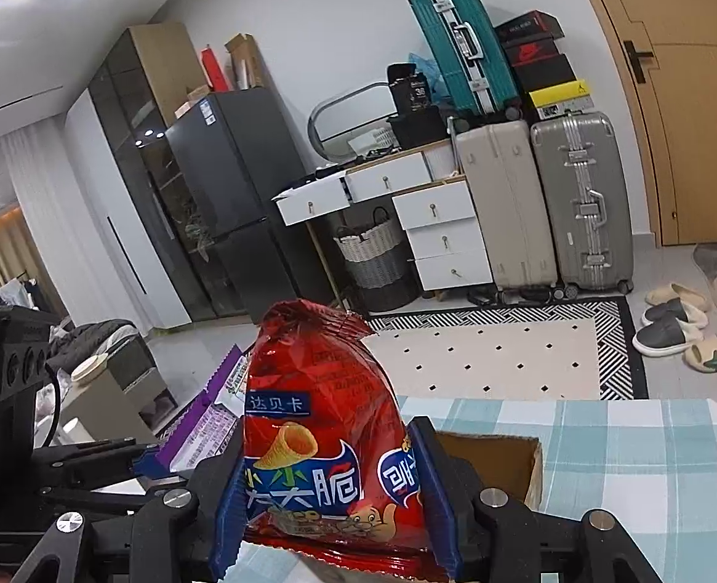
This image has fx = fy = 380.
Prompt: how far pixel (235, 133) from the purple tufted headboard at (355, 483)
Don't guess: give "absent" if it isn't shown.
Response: absent

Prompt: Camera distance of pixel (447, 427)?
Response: 0.492 m

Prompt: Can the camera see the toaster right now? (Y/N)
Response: N

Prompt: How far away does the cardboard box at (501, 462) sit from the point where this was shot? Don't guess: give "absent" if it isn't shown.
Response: 0.325 m

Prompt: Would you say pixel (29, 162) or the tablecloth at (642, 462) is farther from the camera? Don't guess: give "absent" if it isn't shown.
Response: Pixel (29, 162)

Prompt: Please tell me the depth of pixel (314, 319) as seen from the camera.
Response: 0.095 m

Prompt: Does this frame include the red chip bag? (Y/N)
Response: Y

